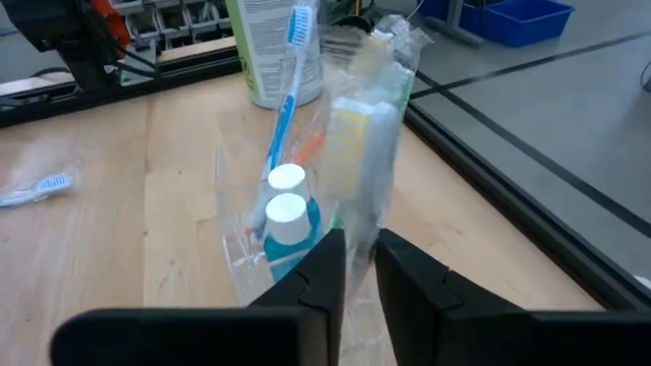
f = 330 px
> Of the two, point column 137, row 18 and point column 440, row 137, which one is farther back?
point column 137, row 18
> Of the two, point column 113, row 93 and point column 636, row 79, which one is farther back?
point column 636, row 79
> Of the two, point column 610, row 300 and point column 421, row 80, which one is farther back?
point column 421, row 80
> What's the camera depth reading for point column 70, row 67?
46.0cm
